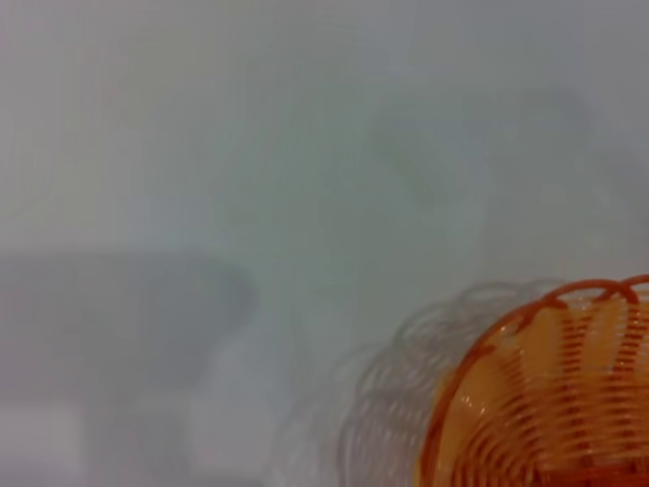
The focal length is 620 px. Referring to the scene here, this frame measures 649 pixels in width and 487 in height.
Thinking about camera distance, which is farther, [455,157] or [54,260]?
[455,157]

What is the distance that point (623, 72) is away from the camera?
32.7 centimetres

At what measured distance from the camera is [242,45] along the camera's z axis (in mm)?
273

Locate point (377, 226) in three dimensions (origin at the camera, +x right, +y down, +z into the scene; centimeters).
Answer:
(2.5, -0.8, 25.8)

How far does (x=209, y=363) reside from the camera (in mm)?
221

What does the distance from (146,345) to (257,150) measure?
0.298ft

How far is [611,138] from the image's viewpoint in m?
0.309

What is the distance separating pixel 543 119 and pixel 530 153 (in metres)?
0.022

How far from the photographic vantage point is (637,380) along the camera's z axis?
231 mm

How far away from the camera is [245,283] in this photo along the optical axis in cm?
23.5

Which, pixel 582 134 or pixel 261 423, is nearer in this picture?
pixel 261 423

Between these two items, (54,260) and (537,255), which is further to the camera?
(537,255)

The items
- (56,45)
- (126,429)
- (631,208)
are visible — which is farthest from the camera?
(631,208)

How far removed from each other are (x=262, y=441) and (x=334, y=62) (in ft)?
0.550

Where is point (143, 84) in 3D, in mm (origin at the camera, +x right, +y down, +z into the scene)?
(-71, -66, 253)

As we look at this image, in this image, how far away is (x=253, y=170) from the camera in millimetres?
252

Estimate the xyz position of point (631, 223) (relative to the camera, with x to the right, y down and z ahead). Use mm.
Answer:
(147, -11, 294)

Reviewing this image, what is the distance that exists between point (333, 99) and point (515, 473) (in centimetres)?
16.7

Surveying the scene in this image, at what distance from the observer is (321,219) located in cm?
25.3

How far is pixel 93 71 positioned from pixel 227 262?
95 mm

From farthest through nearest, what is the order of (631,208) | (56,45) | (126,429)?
(631,208)
(56,45)
(126,429)

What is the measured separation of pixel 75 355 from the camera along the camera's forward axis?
211 millimetres

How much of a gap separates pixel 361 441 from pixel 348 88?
0.152 m
